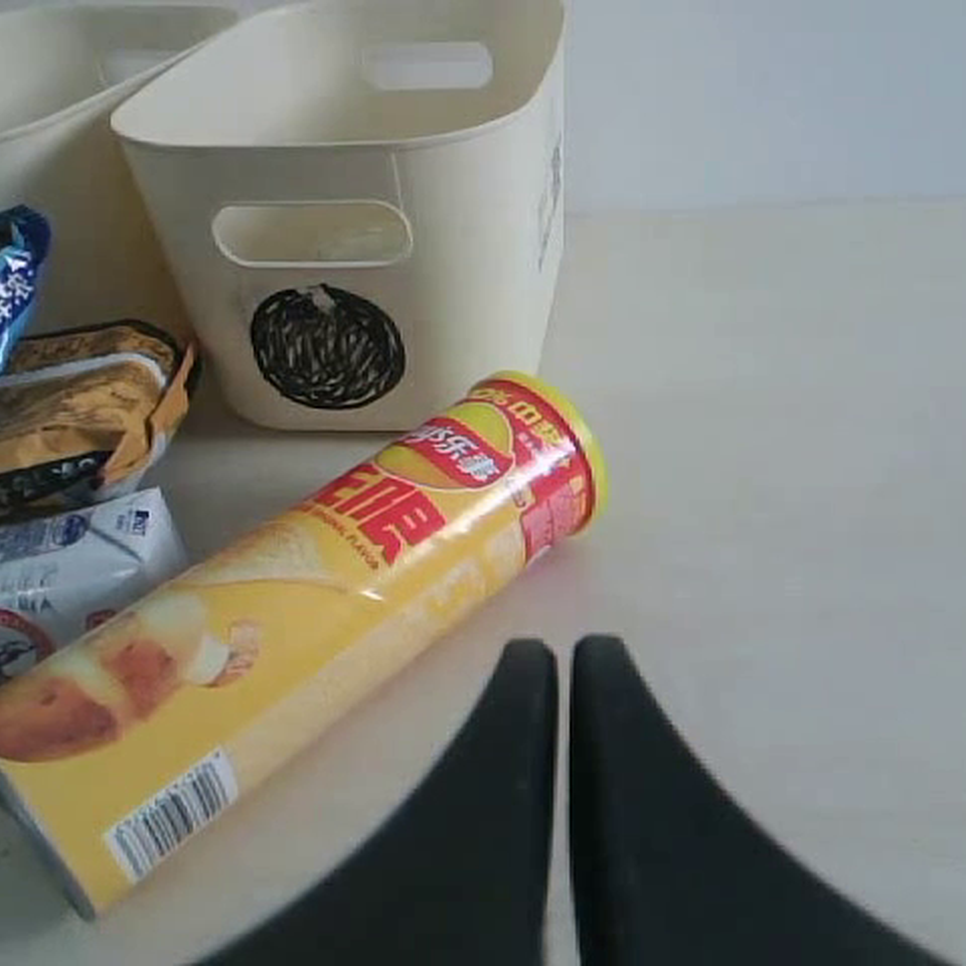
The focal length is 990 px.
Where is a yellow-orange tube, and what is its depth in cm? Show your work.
Location: (316, 606)
Opposite edges: (20, 820), (578, 414)
Size in the image = sqrt((578 - 20)^2 + (820 - 414)^2) = 690 px
Actual size ≈ 20.7 cm
Depth = focal length * actual size / size in the image = 990 * 20.7 / 690 = 29.7 cm
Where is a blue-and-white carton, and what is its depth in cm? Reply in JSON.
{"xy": [43, 584], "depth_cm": 32.7}
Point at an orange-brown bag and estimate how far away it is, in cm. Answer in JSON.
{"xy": [53, 413], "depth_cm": 36.3}
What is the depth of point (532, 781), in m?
0.08
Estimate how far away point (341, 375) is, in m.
0.44
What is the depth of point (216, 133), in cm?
50.4
